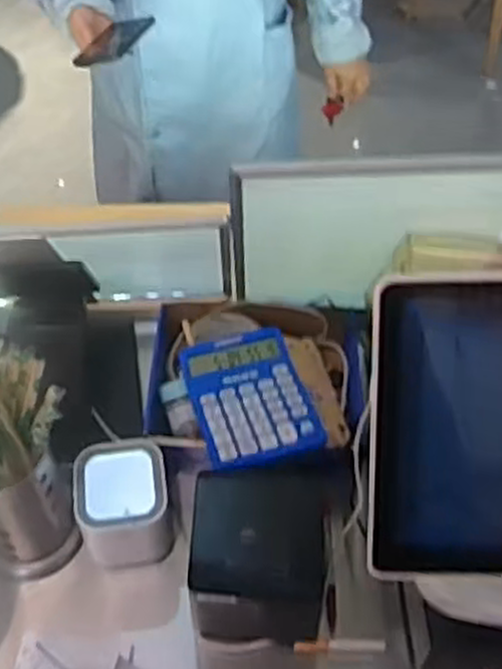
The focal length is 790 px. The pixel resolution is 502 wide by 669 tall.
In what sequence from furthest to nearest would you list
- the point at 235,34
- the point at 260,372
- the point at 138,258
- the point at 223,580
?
1. the point at 235,34
2. the point at 138,258
3. the point at 260,372
4. the point at 223,580

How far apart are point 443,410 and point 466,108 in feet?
7.354

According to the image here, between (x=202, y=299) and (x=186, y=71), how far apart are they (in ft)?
1.659

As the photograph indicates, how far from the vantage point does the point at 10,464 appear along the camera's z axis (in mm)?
754

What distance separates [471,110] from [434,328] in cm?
222.4

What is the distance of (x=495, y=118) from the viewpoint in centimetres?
230.6

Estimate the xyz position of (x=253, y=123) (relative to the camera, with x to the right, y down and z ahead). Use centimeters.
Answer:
(0.4, -37.8, 136.5)

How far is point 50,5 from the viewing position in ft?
3.721

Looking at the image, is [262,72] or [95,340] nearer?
[95,340]

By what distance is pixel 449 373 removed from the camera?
0.559 meters

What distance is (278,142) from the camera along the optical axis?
4.762 feet

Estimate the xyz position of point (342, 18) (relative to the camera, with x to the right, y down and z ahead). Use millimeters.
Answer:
(158, -544, 1312)

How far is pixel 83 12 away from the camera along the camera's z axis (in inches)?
43.77

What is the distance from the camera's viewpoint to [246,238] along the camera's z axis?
74.6cm

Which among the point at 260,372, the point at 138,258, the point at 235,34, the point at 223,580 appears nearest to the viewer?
the point at 223,580

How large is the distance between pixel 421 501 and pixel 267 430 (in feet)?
0.841

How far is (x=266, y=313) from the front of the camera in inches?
37.82

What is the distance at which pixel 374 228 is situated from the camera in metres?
0.745

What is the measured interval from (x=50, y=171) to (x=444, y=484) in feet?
6.107

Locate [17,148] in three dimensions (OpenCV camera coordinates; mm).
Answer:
(-705, -564, 2268)

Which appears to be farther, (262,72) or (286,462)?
(262,72)

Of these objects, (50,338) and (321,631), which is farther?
(50,338)

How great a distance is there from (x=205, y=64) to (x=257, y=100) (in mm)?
119
